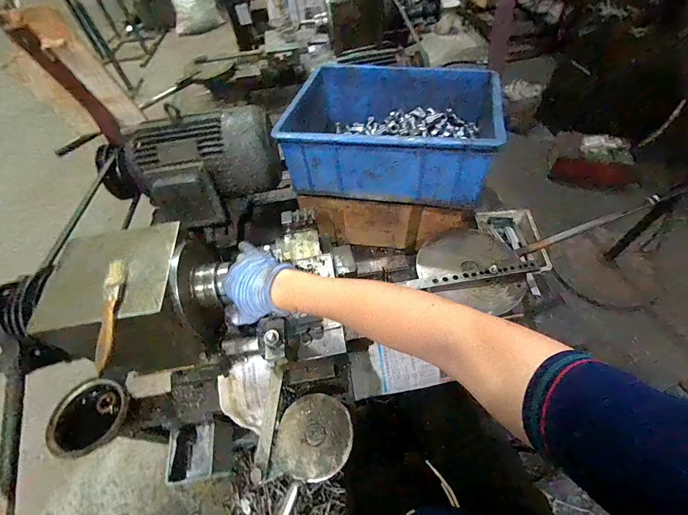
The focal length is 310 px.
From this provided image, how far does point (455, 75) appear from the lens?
68.3 centimetres

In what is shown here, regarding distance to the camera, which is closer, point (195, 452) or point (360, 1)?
point (195, 452)

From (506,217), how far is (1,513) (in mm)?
988

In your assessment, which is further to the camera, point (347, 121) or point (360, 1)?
point (360, 1)

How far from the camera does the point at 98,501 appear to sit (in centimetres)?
112.9

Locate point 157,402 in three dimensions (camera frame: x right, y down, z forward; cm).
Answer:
(-36.9, 28.7, 62.0)

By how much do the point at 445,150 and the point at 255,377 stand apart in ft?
1.765

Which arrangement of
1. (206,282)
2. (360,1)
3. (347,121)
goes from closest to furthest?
(206,282)
(347,121)
(360,1)

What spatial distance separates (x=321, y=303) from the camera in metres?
0.355

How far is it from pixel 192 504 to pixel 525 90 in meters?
2.835

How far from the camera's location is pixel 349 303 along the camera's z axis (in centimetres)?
33.6

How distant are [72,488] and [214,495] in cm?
55.3

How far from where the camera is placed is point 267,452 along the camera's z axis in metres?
0.406

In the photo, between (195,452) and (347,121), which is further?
(347,121)

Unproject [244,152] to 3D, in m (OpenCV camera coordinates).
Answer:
(-0.211, -0.224, 0.665)

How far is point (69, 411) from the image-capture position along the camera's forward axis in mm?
569

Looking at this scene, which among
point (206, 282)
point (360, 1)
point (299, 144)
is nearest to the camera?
point (206, 282)

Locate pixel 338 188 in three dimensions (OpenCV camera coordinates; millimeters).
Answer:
(-12, -143, 647)

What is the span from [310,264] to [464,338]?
323 mm

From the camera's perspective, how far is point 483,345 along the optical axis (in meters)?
0.252

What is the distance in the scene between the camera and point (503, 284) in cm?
55.0

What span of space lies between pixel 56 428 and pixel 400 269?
2.253 ft

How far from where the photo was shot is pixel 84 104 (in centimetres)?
77.5
